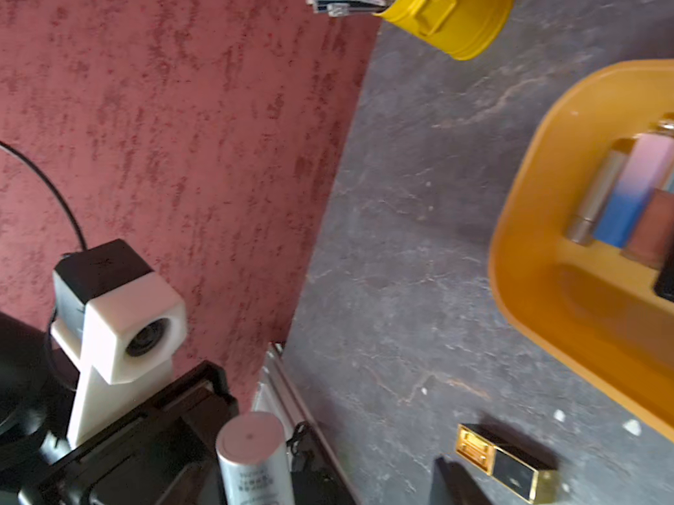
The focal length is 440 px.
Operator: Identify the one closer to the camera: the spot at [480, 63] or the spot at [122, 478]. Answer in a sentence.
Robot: That would be the spot at [122, 478].
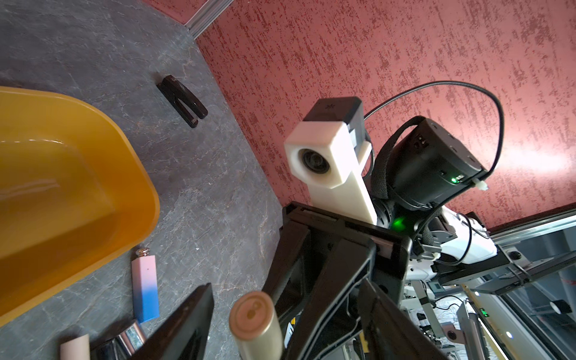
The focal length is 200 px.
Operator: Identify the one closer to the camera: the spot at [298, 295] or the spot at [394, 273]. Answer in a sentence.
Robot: That would be the spot at [394, 273].
